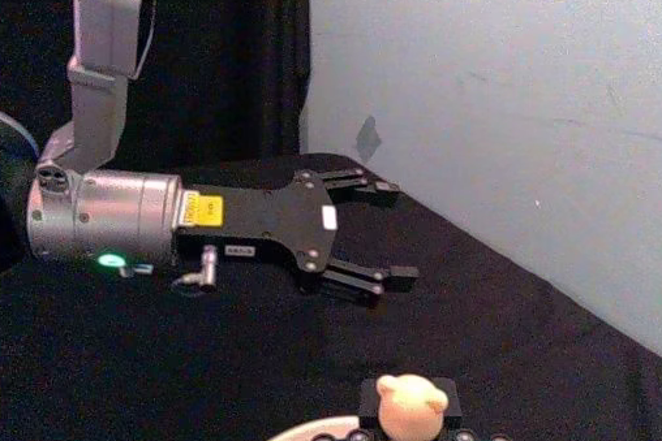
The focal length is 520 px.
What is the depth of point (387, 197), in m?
0.38
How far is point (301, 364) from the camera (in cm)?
40.2
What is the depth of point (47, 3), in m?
0.74
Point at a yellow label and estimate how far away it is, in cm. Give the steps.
Position in the image: (202, 208)
Opposite edges: (184, 208), (223, 208)
Size in pixels = 223 - 184 = 39 px
Actual size: about 2.3 cm
Depth = focal length * actual size / size in pixels = 520 * 2.3 / 39 = 30.7 cm
